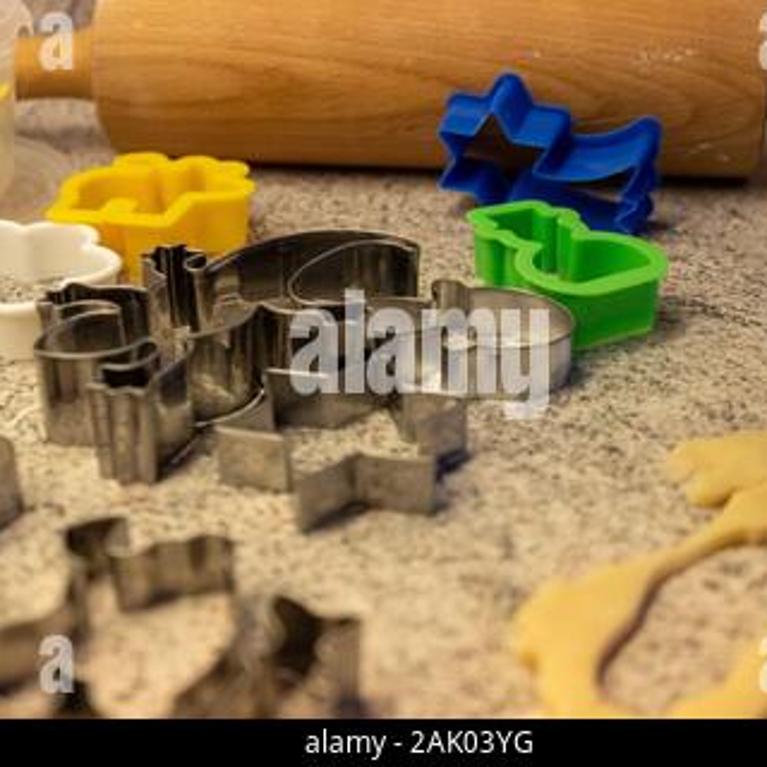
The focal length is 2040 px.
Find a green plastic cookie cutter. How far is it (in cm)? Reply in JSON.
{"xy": [571, 267], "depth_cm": 64.4}
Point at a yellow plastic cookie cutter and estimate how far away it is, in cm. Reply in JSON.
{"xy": [159, 204], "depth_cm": 68.6}
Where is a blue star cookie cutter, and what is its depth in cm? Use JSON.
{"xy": [550, 156], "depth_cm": 69.1}
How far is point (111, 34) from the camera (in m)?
0.731
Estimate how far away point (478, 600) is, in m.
0.509
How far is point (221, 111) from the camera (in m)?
0.731
